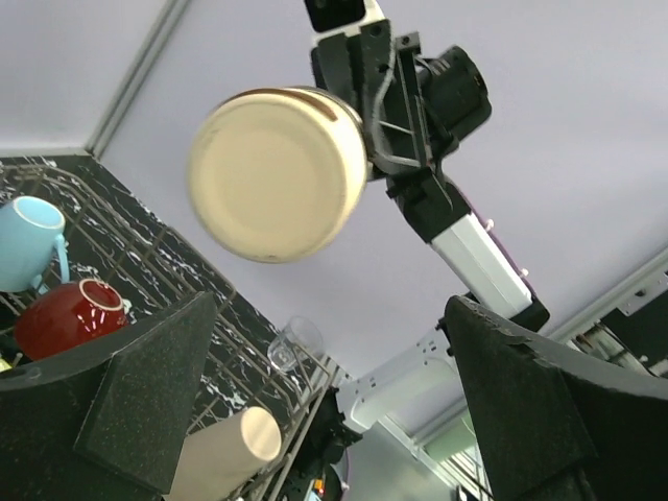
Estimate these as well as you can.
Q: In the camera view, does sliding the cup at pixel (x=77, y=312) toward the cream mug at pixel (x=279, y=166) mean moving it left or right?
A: right
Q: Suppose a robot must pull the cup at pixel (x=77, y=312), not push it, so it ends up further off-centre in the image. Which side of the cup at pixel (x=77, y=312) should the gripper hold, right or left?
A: left
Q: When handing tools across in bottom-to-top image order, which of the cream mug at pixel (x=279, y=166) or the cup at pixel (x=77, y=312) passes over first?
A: the cup
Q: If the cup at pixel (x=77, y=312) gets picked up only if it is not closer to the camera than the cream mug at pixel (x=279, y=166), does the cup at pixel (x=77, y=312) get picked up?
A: yes
